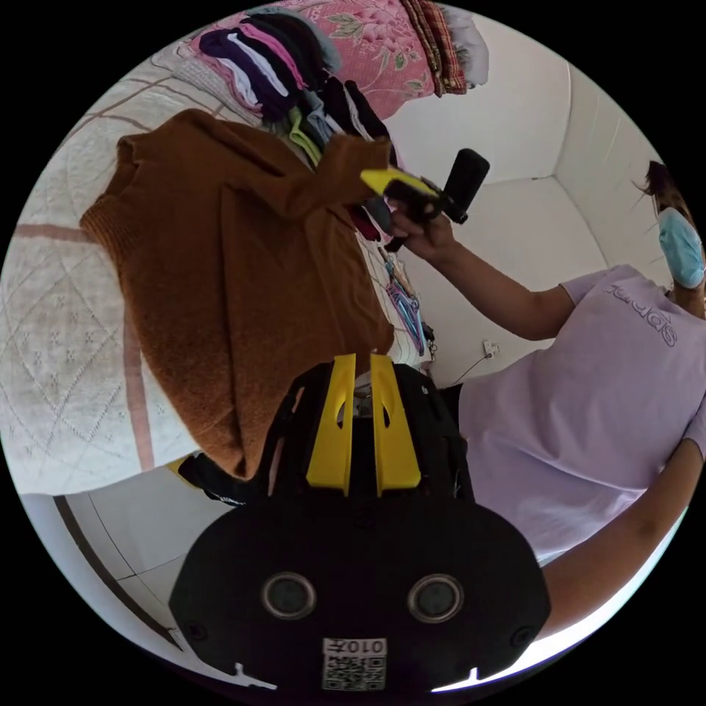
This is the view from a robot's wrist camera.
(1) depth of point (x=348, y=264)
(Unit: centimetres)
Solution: I'd say 60.5 centimetres.
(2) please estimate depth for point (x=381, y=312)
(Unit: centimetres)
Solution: 77.7 centimetres from the camera.
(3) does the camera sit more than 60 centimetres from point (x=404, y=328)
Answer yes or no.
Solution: yes
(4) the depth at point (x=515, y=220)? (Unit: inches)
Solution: Point (x=515, y=220) sits about 65.5 inches away.
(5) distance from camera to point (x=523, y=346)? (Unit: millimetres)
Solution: Point (x=523, y=346) sits about 1762 millimetres away.
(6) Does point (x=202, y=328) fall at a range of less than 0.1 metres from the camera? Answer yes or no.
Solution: no
